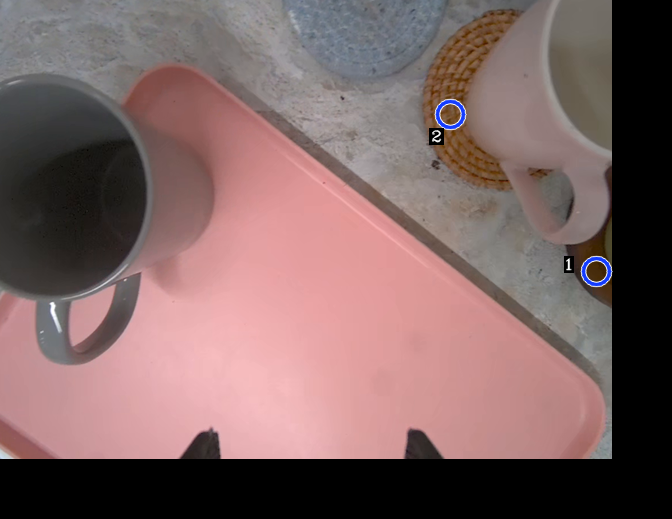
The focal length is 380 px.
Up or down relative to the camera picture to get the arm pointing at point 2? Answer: Move the hand up.
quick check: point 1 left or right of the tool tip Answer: Right, no doubt.
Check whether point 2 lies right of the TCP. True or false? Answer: true
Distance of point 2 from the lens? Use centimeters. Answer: Maybe 25.5 cm.
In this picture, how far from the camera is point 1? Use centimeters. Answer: 25.8 cm from the camera.
